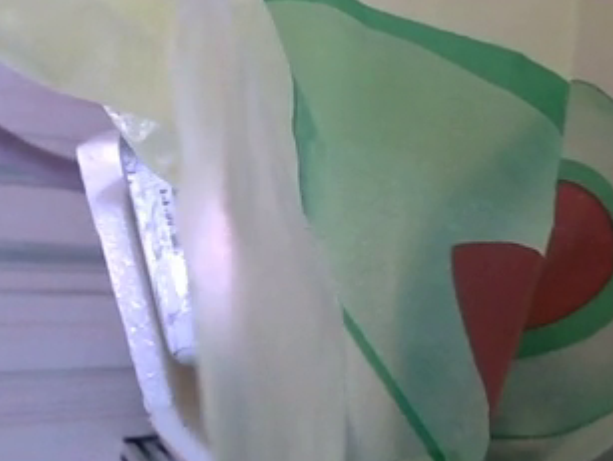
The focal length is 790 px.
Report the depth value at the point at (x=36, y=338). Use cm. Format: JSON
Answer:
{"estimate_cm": 71.9}
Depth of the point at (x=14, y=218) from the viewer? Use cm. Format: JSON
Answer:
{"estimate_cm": 68.4}
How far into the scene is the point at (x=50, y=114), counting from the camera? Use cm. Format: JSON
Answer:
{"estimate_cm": 67.9}
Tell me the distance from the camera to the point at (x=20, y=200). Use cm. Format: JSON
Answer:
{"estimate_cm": 68.3}
